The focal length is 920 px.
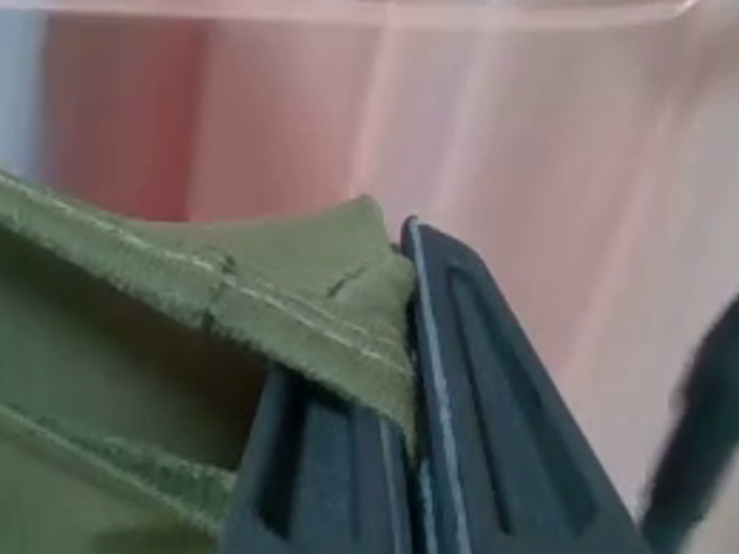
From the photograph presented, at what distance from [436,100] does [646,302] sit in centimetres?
16.7

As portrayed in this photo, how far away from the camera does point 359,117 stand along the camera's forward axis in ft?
1.81

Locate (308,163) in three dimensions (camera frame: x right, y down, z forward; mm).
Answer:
(-39, -71, 576)

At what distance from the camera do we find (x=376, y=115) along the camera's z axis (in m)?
0.55

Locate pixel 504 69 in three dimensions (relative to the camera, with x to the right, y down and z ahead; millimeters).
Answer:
(74, -115, 513)

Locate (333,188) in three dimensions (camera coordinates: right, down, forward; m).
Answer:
(-0.023, -0.055, 0.577)

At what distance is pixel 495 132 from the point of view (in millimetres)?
527

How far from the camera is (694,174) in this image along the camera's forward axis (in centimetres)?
49.8

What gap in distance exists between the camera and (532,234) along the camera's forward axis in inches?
21.31

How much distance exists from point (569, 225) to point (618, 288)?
46 mm

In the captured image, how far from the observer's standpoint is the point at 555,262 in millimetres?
542

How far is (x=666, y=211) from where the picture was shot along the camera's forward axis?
510mm

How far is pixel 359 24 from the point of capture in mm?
532

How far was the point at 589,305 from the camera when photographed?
543 mm
